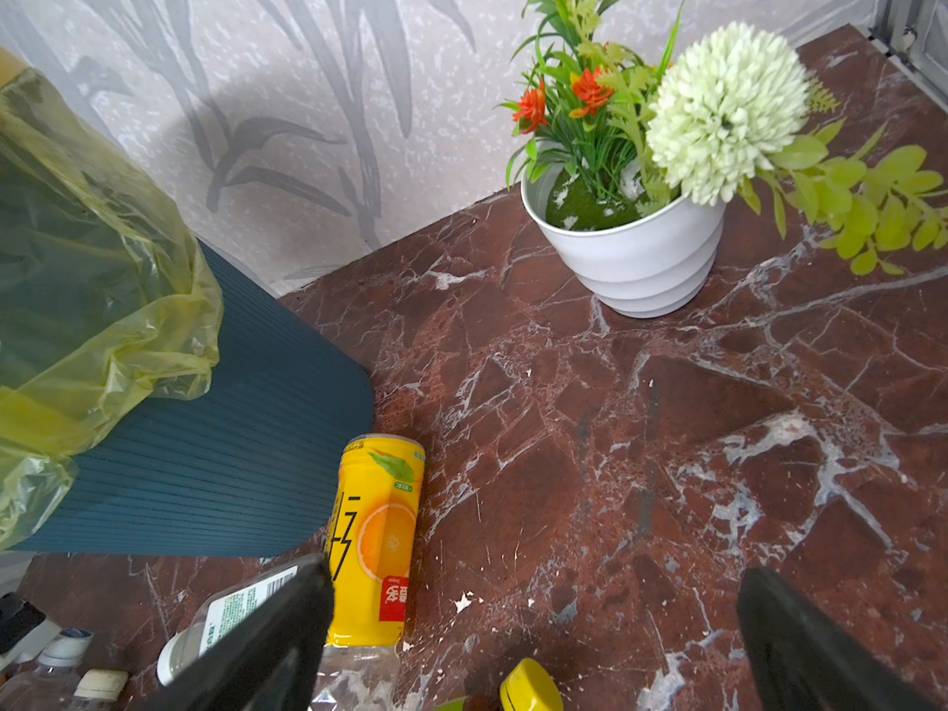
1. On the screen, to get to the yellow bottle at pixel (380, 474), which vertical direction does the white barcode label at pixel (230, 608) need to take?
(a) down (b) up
b
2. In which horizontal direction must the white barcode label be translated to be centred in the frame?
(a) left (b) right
b
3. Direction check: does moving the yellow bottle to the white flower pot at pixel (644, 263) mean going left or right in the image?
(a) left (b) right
b
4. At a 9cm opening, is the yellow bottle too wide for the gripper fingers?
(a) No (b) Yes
a
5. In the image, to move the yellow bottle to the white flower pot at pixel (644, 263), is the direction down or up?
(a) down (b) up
b
